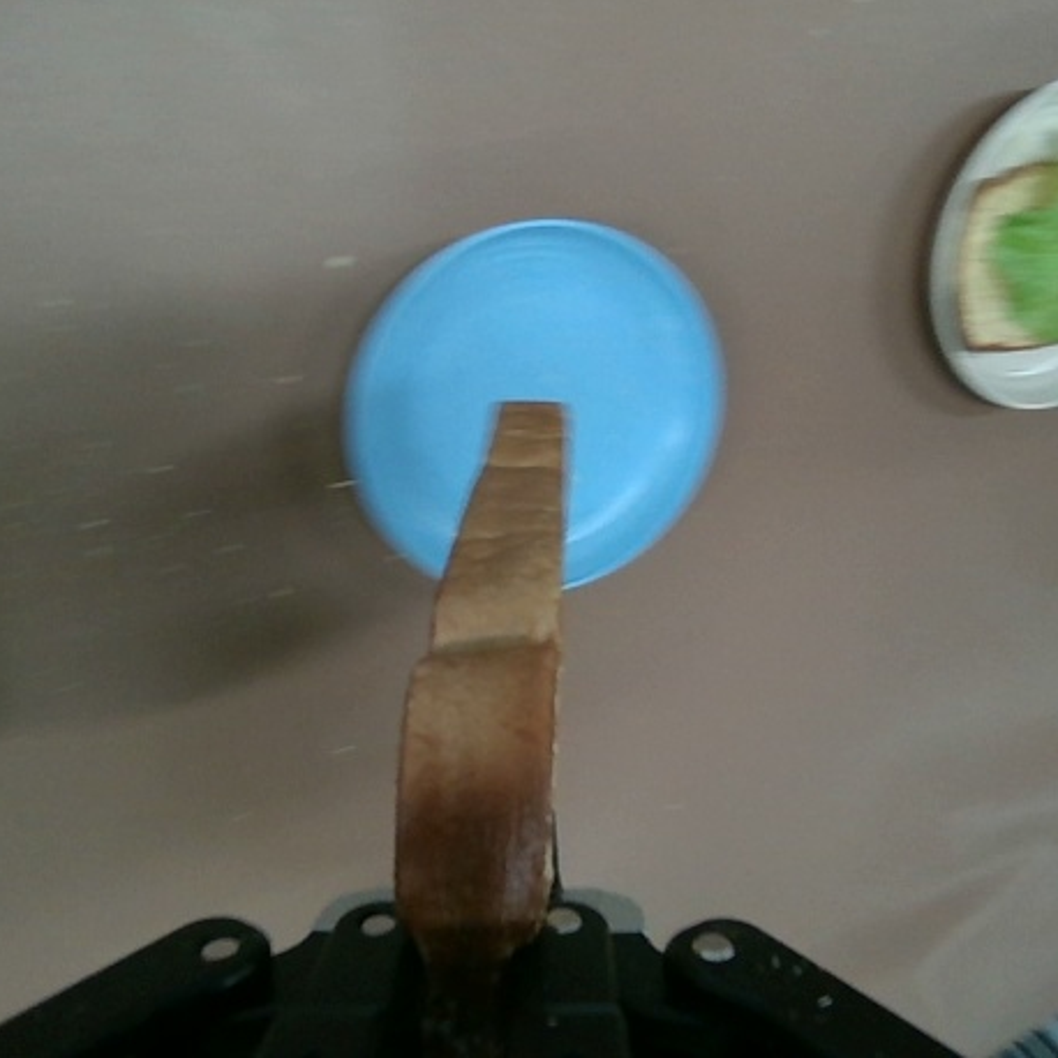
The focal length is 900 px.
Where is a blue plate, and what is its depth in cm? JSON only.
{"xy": [550, 308], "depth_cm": 46.3}
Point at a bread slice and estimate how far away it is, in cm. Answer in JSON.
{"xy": [987, 319], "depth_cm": 54.6}
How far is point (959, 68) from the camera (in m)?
0.498
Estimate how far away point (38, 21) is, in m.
0.355
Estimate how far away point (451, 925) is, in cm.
11.0
